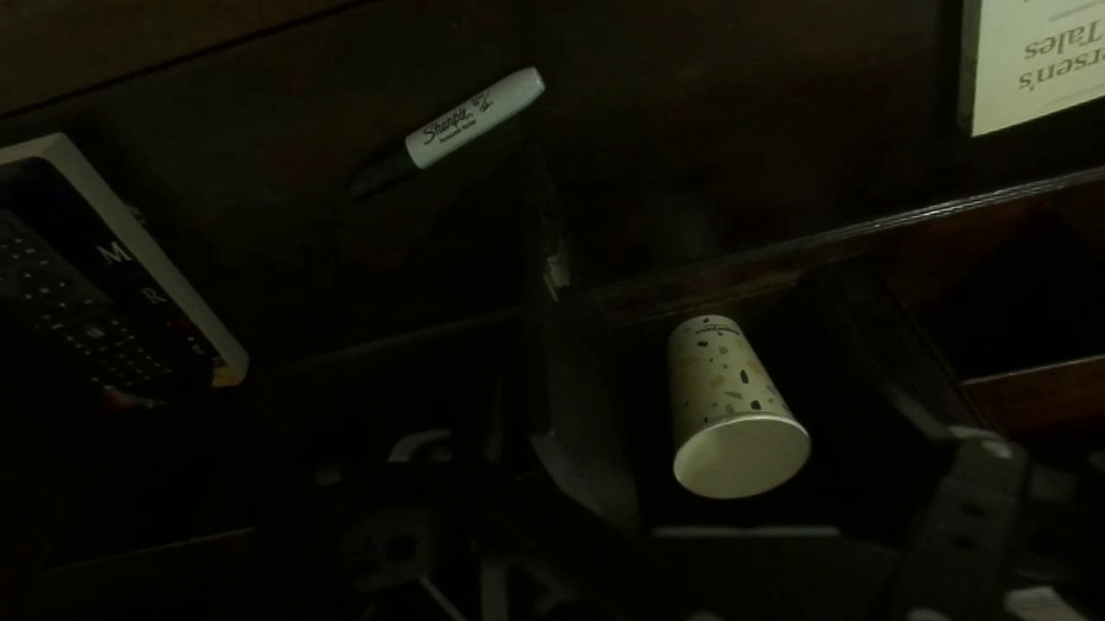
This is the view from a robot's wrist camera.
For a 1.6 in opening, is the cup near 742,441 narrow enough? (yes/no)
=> no
